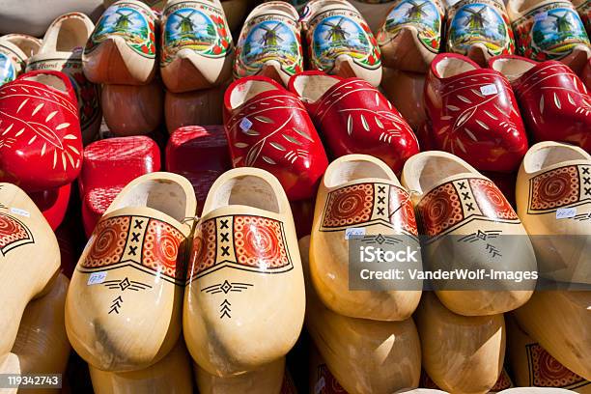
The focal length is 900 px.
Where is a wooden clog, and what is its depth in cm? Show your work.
Location: (244, 276)
Edges: (237, 373), (252, 168)
Span in pixels = √((252 - 237)² + (373 - 168)²) = 206 px
True span ≈ 19.3 cm
Distance from the camera = focal length · true span / span in pixels = 900 · 19.3 / 206 = 84.3 cm
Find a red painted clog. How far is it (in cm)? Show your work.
Location: (355, 118)
Edges: (293, 76), (411, 154)
Span in pixels = √((411 - 293)² + (154 - 76)²) = 141 px
True span ≈ 16.6 cm
Distance from the camera = focal length · true span / span in pixels = 900 · 16.6 / 141 = 106.0 cm
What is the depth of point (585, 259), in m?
0.887
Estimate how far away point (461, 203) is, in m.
0.909
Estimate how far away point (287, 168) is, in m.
0.994
